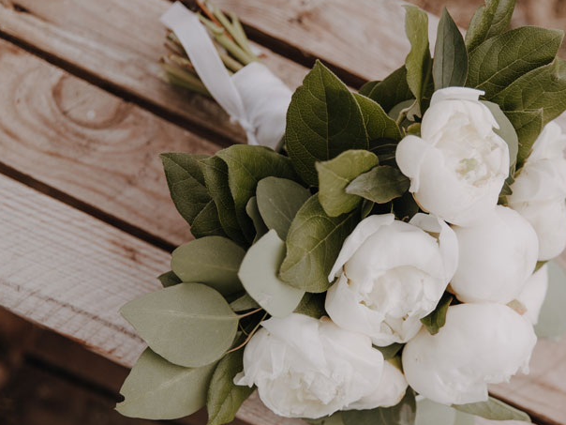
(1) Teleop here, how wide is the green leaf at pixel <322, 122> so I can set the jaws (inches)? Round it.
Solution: about 2 in
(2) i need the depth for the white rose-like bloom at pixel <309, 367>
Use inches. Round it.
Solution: about 24 in
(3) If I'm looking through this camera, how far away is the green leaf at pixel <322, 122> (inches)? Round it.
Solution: about 25 in
